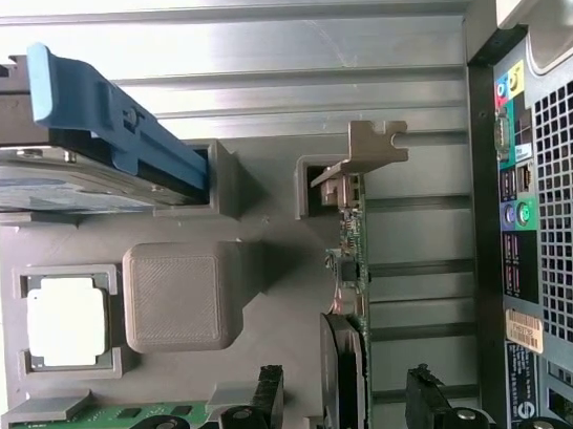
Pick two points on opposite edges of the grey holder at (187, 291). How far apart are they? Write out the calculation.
Actual span ≈ 2.8 cm
Opposite edges: (192, 244), (193, 350)
Span in the image = √((193 - 192)² + (350 - 244)²) = 106 px
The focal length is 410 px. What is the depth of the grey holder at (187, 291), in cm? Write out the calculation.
Depth = focal length · actual span / span in the image = 410 · 2.8 / 106 = 10.8 cm
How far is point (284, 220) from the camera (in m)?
0.247
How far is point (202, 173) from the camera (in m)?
0.198
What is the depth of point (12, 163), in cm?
10.4
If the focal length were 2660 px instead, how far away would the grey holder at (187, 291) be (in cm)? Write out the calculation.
Depth = focal length · actual span / span in the image = 2660 · 2.8 / 106 = 70.3 cm
